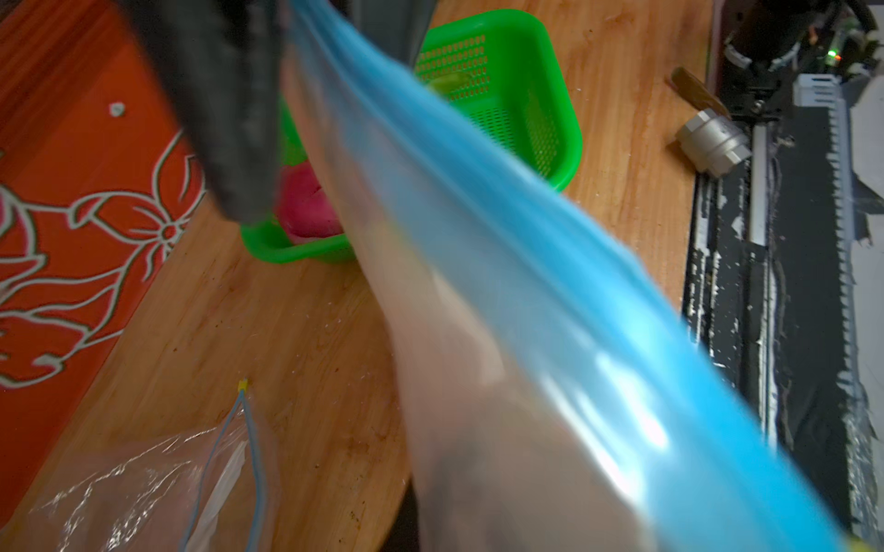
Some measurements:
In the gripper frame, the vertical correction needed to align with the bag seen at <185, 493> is 0.290m down.
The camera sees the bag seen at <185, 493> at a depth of 0.355m.
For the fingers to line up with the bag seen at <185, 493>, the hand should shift 0.301m left.
